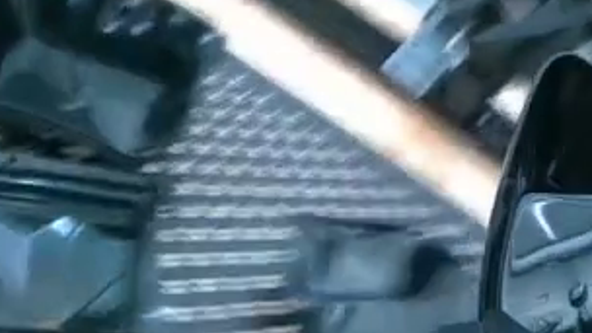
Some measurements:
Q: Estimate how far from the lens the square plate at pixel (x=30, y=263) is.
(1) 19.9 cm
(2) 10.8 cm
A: 1
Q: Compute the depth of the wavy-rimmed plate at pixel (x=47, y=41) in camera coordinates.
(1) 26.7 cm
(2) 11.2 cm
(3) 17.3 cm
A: 1
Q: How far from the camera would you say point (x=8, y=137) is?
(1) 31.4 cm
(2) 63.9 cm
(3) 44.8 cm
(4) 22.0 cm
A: 4
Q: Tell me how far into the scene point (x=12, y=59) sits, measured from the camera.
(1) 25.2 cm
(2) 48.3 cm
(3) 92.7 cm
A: 1
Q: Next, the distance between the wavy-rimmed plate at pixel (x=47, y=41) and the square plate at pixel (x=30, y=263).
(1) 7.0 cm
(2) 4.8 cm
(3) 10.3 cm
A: 3
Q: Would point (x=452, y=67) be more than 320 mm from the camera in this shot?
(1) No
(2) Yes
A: 2
